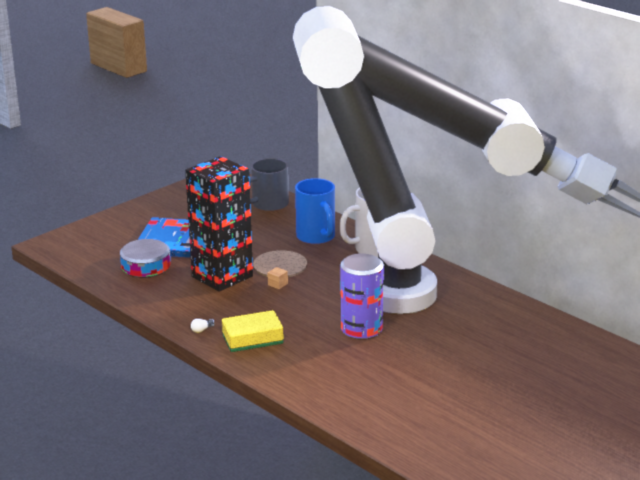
> Compute the norm of the vector from the coaster seen at (281, 262) to the box seen at (219, 223). I need it in feet.
0.6
> The coaster seen at (281, 262) is how far from the camera in feet?
7.8
> How far off is the mug seen at (269, 184) from the can seen at (145, 258) in feet?
1.1
> The mug seen at (269, 184) — depth in feet?
8.3
> How much distance separates the camera from the can seen at (145, 258) in feet?
7.6
> Is the box seen at (219, 223) more distant from the camera than 10 ft?
no
> How far does the surface at (425, 364) sit from the surface at (512, 115) in feet?
1.4
